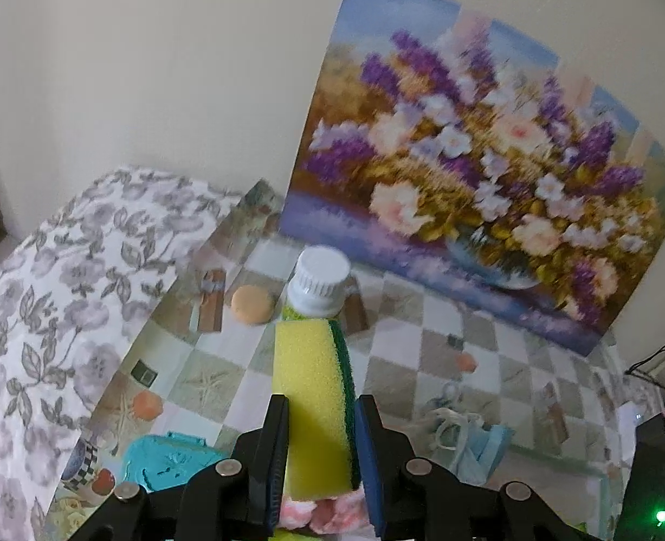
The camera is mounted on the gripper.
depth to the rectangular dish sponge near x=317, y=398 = 12.0 cm.
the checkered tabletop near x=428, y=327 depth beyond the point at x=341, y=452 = 31.7 cm.
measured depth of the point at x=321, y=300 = 31.2 cm.
